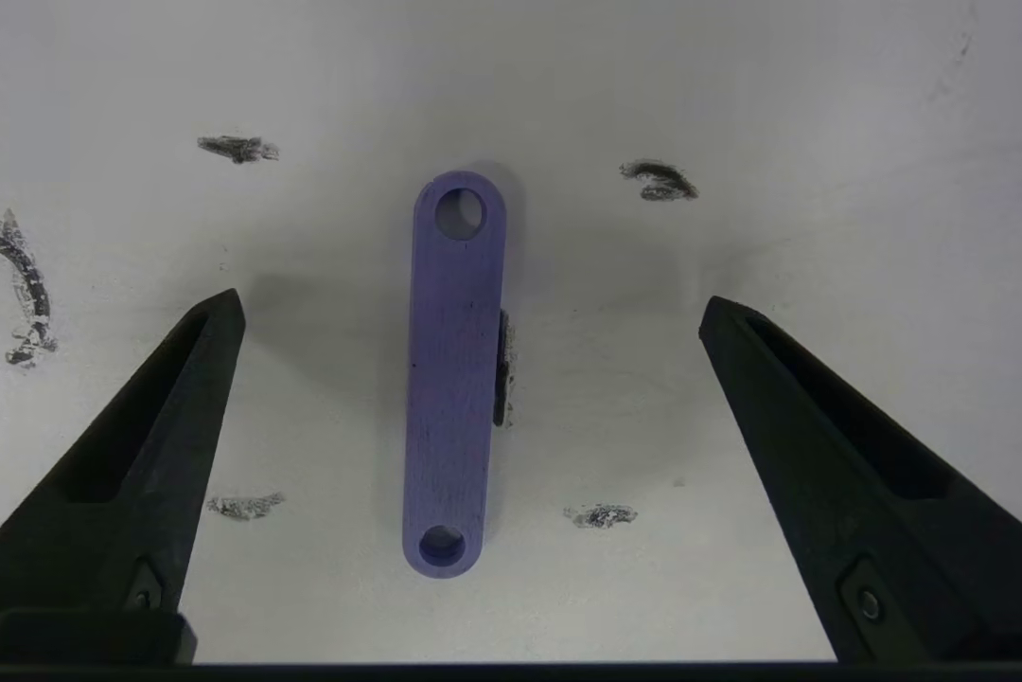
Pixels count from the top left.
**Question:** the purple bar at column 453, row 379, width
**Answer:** I'd say 1.9 centimetres.

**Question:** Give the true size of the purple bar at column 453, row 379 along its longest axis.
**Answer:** It measures roughly 8.7 centimetres.

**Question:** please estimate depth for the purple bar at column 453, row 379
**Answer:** 12.7 centimetres from the camera.

